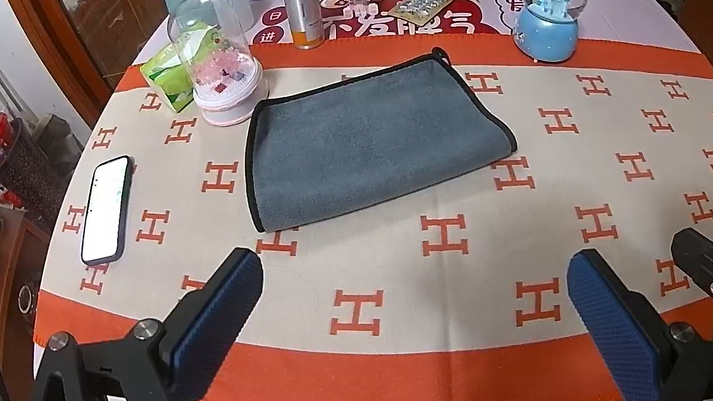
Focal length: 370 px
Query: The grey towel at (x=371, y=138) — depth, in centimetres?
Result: Maybe 42.4 cm.
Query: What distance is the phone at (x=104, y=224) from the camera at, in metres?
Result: Maybe 0.346 m.
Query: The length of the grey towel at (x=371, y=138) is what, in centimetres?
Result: Probably 29.7 cm.
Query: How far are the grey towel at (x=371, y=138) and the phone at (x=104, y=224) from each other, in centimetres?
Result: About 38.0 cm apart.
